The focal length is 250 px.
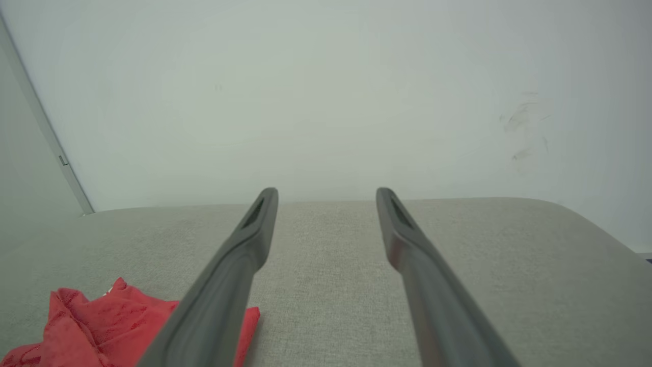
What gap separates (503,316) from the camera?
0.787 ft

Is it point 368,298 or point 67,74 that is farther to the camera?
point 67,74

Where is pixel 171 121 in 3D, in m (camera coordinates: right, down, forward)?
(-0.462, -0.178, 0.747)

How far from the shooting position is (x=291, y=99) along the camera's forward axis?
658 mm

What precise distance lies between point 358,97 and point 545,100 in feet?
1.42

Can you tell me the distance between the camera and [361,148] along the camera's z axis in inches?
26.59

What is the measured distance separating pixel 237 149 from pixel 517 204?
2.271 feet

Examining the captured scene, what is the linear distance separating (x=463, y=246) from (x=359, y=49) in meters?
0.48

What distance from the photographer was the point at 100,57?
27.83 inches

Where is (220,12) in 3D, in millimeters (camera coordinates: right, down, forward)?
(-258, -416, 610)

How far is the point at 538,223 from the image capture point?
0.38m

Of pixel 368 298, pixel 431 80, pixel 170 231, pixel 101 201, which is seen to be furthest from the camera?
pixel 101 201

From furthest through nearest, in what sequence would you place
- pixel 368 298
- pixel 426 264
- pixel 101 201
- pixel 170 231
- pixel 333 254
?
pixel 101 201
pixel 170 231
pixel 333 254
pixel 368 298
pixel 426 264

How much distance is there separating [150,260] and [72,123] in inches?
31.62

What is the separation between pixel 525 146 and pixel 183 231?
795 millimetres

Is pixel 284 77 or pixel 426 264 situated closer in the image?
pixel 426 264

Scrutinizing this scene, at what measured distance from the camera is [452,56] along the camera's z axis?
0.56 m

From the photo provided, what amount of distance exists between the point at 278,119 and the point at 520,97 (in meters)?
0.60

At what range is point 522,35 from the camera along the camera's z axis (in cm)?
52.4

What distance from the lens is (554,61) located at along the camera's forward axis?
531 millimetres

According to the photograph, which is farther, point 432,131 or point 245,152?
point 245,152

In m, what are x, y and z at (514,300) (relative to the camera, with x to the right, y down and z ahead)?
(0.201, 0.127, 0.255)

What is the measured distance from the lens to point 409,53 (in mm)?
574
